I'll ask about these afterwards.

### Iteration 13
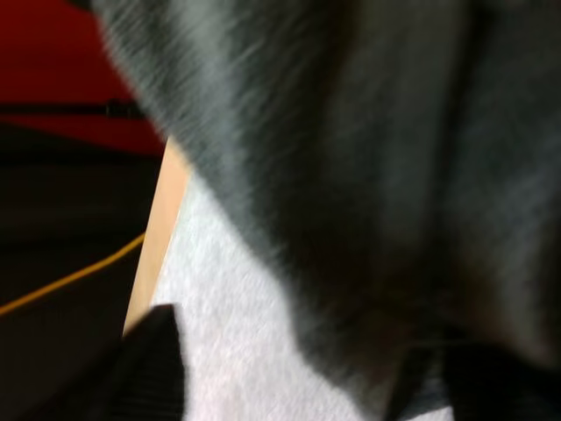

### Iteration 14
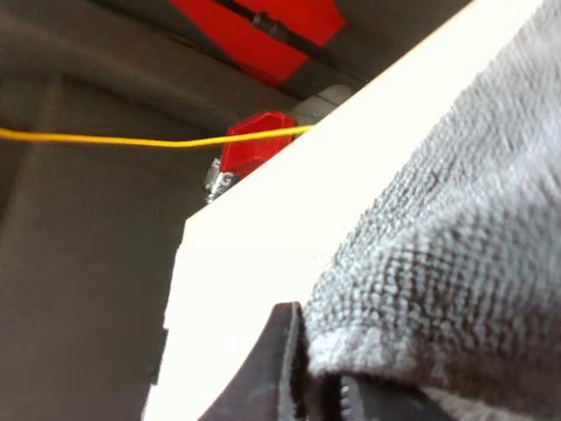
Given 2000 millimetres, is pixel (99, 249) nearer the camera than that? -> yep
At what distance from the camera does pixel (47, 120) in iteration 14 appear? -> Depth: 1090 millimetres.
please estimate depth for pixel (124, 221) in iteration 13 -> Somewhere near 1149 millimetres.
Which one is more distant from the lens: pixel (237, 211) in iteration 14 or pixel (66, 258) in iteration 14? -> Pixel (66, 258) in iteration 14 is deeper.
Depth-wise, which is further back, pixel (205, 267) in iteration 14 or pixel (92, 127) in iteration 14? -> Looks like pixel (92, 127) in iteration 14.
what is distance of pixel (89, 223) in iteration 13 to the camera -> 1119 millimetres, roughly.
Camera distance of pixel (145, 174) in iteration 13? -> 1188 millimetres from the camera.
